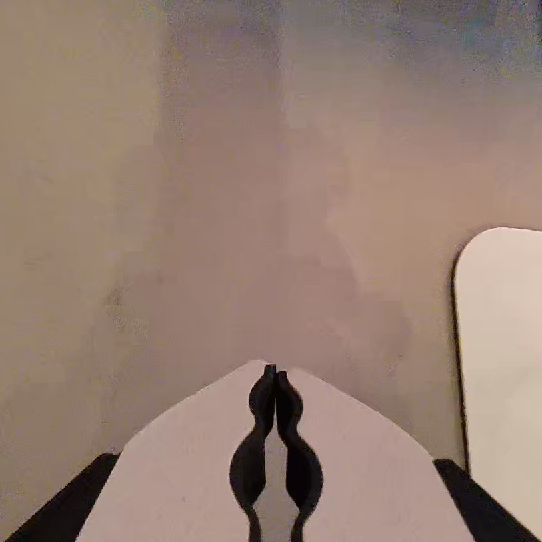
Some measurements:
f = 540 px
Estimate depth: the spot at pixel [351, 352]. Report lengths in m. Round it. It's roughly 0.21 m from the lens.
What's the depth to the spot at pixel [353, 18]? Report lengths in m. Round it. Its depth is about 0.28 m.
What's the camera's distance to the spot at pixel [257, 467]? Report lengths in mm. I'd estimate 97 mm.
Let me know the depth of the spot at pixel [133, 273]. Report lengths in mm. 203 mm from the camera.
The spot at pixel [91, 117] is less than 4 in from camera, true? Nope.
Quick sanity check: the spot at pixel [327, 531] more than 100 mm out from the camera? Nope.
